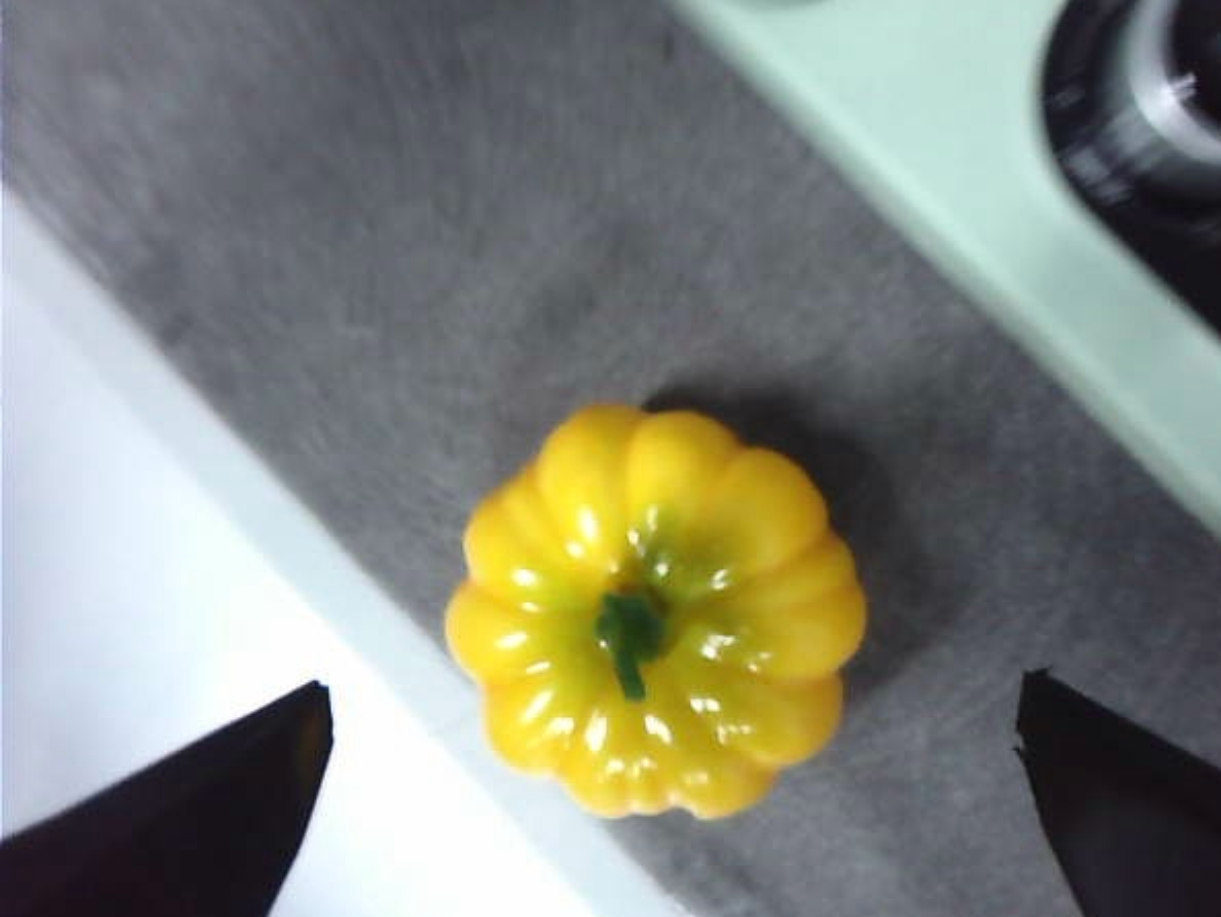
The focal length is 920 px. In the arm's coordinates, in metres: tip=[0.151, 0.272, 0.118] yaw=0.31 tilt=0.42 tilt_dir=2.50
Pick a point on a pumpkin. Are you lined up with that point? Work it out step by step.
Pumpkin: at (654, 607)
Spot straight below the gripper: (739, 643)
Error right in the picture: about -0.015 m
Error up in the picture: about 0.005 m
Picture right, in the arm's axes = (cos(yaw), sin(yaw)) = (cos(0.31), sin(0.31)) = (0.952, 0.305)
Picture up, in the arm's axes = (-sin(yaw), cos(yaw)) = (-0.305, 0.952)
Move = error right * picture right + error up * picture up = -0.015 * (0.952, 0.305) + 0.005 * (-0.305, 0.952) = (-0.016, 0.000) m
Goal = tip + move = (0.151, 0.272) + (-0.016, 0.000) = (0.135, 0.272) m
Distance to move = sqrt((-0.016)^2 + 0.000^2) = 0.016 m
Lined up (within 0.02 m)? 0.016 < 0.02, so yes
